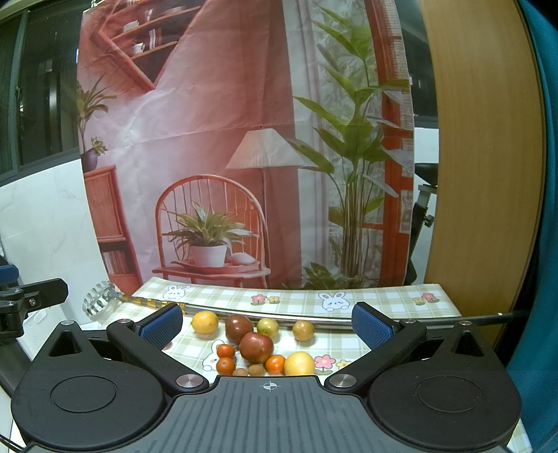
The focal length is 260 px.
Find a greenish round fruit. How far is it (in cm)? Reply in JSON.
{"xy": [268, 327], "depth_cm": 53.1}
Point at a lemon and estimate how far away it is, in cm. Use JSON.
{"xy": [205, 321], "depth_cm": 54.7}
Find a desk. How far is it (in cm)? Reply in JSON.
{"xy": [384, 301], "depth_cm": 62.3}
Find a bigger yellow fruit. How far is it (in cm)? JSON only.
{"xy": [299, 363], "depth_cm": 41.2}
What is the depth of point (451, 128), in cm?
49.8
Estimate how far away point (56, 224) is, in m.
1.139
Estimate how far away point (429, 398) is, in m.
0.044
